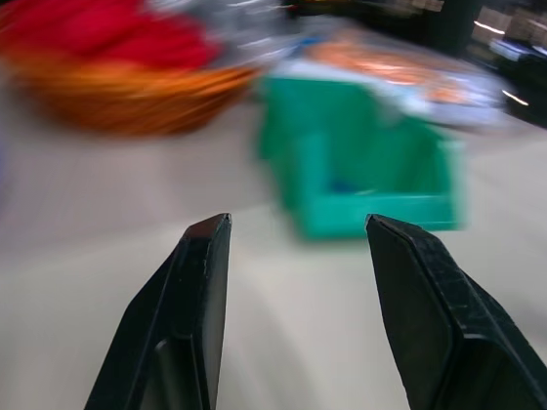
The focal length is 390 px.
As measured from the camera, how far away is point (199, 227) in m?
0.09

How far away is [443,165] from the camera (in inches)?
11.11

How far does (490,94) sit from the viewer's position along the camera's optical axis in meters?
0.52

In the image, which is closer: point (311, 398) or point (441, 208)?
point (311, 398)

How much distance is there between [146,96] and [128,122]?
0.133ft

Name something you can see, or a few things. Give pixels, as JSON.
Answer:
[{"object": "bin", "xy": [371, 172]}]

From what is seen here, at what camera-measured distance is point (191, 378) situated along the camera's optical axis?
0.06 metres

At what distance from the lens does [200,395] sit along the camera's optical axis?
2.54 inches

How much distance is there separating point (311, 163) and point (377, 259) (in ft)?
0.55

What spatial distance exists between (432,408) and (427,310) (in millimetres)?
18

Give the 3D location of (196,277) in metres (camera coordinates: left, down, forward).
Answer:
(0.014, 0.013, 0.069)

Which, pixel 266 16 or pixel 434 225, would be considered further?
pixel 266 16

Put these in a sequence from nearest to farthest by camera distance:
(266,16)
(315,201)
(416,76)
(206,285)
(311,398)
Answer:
(206,285) < (311,398) < (315,201) < (266,16) < (416,76)

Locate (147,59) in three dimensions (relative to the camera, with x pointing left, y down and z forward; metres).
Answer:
(0.105, -0.121, 0.316)

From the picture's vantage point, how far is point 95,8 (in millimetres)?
321

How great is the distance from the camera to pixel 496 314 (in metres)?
0.07

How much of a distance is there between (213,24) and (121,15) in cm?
8.8

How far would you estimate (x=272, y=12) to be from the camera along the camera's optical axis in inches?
15.38
